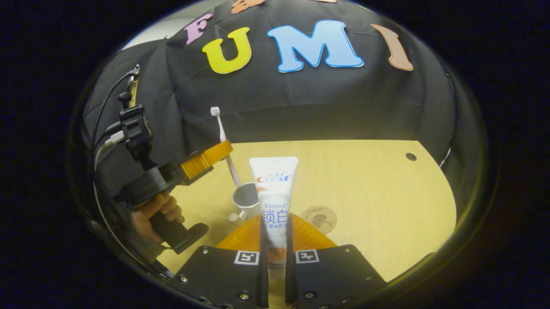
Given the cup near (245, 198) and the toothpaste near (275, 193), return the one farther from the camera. cup
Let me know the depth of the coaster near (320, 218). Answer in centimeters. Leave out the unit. 28.9
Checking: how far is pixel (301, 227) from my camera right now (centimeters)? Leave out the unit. 11.1
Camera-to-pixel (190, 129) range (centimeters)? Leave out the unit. 87.1
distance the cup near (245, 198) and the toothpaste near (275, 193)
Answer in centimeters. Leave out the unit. 21.2
